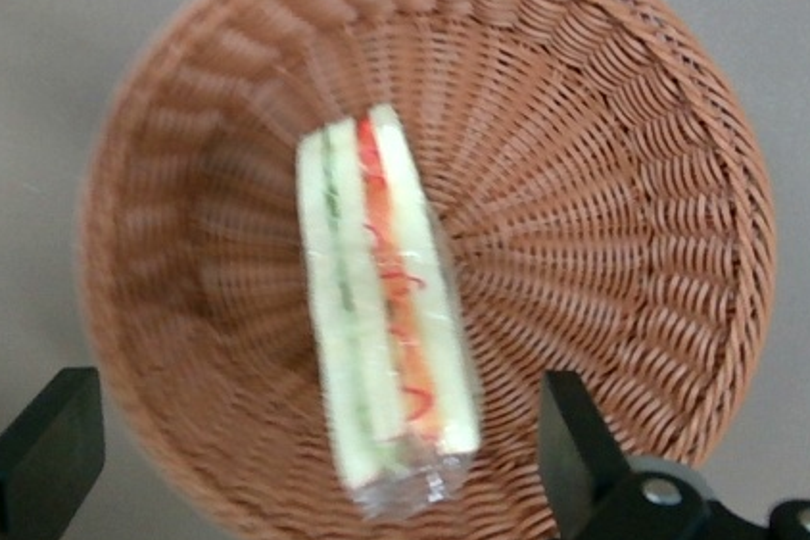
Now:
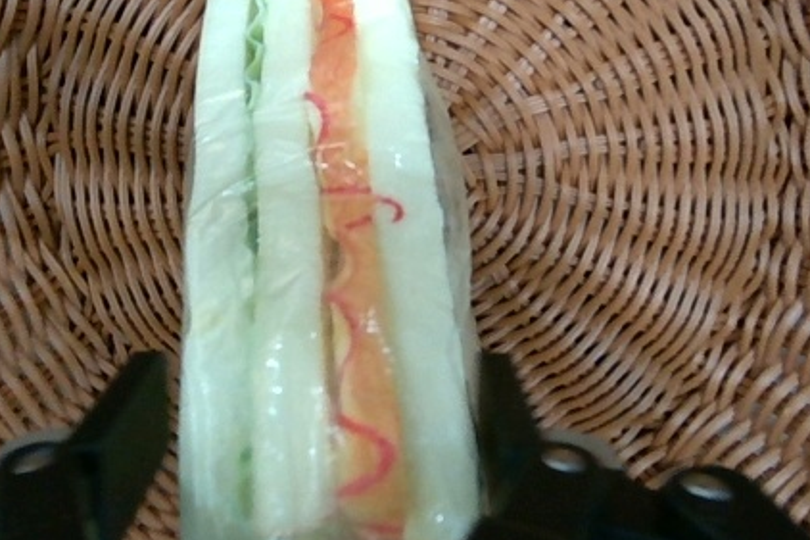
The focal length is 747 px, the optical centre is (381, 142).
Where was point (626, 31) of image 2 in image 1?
[542, 158]
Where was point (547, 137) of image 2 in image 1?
[502, 224]
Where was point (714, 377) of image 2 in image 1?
[623, 360]
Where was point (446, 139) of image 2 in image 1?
[441, 235]
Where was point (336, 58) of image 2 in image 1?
[379, 204]
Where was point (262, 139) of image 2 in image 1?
[345, 252]
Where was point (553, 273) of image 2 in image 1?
[515, 305]
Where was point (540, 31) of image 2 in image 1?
[490, 163]
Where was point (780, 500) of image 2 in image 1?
[658, 427]
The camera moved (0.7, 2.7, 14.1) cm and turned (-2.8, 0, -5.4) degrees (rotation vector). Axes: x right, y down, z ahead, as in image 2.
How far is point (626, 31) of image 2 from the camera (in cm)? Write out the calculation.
Same point in image 1: (542, 158)
Lens distortion: small
Corrected for the turn = (542, 158) rotated by (2.8, 0, 5.4) degrees = (541, 137)
Disparity in y = 137 − 31 = 106 px
Pixels from centre = 137 − 142 = -5 px
Depth = (focal length × move down − pixels from centre × move ahead) ÷ disparity = (747 × 2.7 − (-5) × 14.1) ÷ 106 = (2016.9 − (-70.5)) ÷ 106 = 2087.4 ÷ 106 = 19.7 cm
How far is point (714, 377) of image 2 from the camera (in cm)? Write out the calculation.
Same point in image 1: (623, 360)
Lens distortion: small
Corrected for the turn = (623, 360) rotated by (2.8, 0, 5.4) degrees = (600, 342)
Disparity in x = 600 − 714 = -114 px
Pixels from centre = 600 − 381 = 219 px
Depth = (focal length × move right − pixels from centre × move ahead) ÷ disparity = (747 × 0.7 − 219 × 14.1) ÷ (-114) = (522.9 − 3087.9) ÷ (-114) = -2565 ÷ (-114) = 22.5 cm
